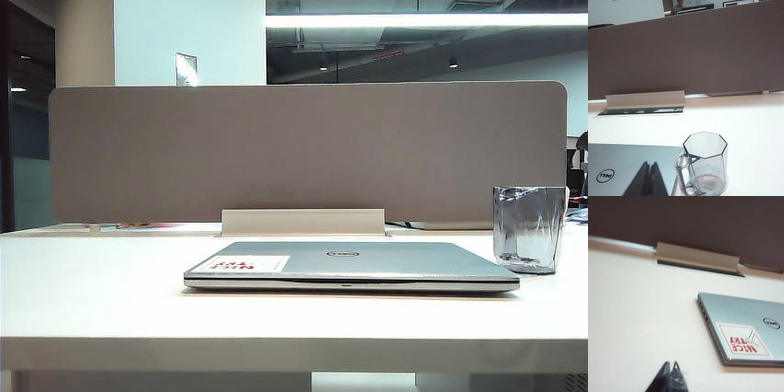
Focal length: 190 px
How far off are the gripper fingertips from the closed laptop at (608, 167), in cm? Roughly is fine.

approximately 39 cm

